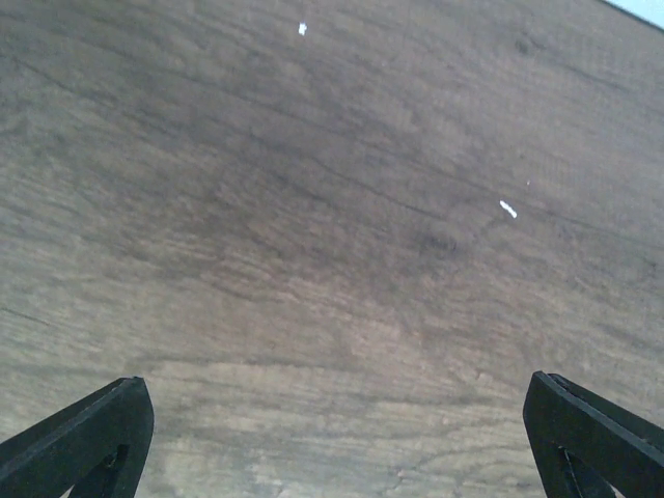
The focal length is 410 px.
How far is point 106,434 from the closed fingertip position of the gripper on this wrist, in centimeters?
4.8

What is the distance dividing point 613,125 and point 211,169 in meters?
0.31

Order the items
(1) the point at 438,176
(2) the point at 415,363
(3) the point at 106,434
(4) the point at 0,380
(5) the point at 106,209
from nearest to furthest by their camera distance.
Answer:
1. (3) the point at 106,434
2. (4) the point at 0,380
3. (5) the point at 106,209
4. (2) the point at 415,363
5. (1) the point at 438,176

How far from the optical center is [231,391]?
0.20 m

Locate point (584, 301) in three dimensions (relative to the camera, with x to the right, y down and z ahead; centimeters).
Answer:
(16.6, 3.3, 26.9)

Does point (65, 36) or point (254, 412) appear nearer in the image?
point (254, 412)

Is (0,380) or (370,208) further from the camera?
(370,208)

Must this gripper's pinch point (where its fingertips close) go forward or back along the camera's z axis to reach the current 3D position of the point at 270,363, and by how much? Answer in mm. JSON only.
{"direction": "forward", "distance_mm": 112}

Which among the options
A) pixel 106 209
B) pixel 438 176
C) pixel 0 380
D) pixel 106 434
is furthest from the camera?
pixel 438 176

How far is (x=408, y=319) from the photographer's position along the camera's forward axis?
0.23m

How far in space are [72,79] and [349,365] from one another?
21.7cm

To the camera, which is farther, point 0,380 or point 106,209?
point 106,209

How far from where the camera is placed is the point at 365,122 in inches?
10.32

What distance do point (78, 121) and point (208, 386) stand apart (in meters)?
0.16

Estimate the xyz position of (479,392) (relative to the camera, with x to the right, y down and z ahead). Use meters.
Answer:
(0.083, 0.081, 0.233)

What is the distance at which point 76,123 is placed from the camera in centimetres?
21.4

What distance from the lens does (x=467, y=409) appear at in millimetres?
228

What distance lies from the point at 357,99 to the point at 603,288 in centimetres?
21.1

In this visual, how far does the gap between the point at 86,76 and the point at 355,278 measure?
18.7 centimetres

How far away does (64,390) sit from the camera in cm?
18.1

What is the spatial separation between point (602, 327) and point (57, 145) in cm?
34.3

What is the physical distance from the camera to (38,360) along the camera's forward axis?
0.18 m

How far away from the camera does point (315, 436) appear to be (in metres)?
0.20

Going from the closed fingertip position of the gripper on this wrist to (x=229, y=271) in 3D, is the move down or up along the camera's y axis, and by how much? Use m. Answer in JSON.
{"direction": "up", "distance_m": 0.025}

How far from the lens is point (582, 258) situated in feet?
0.91

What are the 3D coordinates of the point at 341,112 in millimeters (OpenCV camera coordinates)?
(4, -90, 260)

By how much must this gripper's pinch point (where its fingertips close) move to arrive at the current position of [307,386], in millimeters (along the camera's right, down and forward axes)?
(-15, 34, 114)
